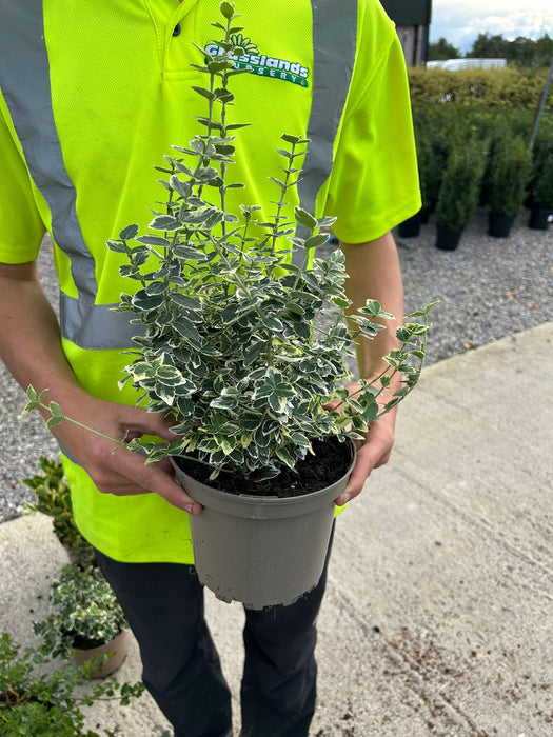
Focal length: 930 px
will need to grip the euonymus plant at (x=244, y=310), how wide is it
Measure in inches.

14.4

